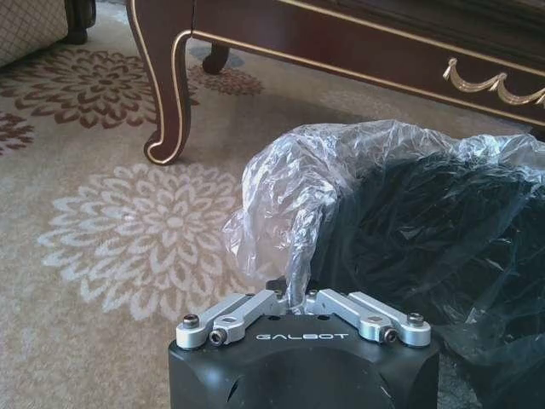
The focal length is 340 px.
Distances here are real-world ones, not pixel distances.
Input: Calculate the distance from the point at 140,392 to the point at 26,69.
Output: Roughly 1.016 m
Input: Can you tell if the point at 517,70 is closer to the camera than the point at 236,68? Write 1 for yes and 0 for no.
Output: 1
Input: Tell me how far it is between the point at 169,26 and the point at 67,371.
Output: Roughly 0.579 m
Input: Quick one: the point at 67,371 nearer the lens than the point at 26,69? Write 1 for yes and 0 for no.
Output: 1
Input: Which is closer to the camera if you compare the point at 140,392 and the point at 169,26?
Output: The point at 140,392
